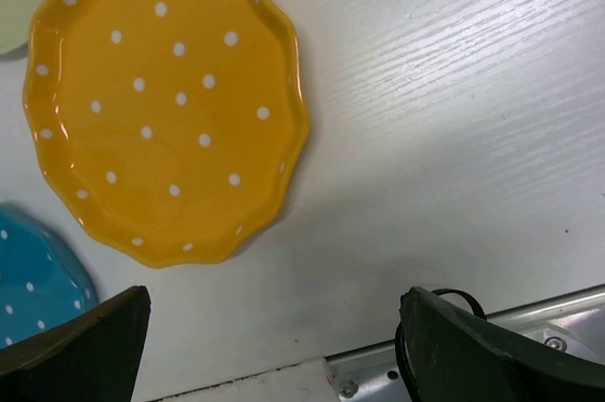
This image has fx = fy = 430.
If the left and right halves of the photo were swapped, would the part of the orange dotted plate near x=160, y=120 end up in the right half?
Answer: yes
If a tag for the gripper must sit beside it facing the metal bracket, should it go on the gripper's left or right side?
Answer: right
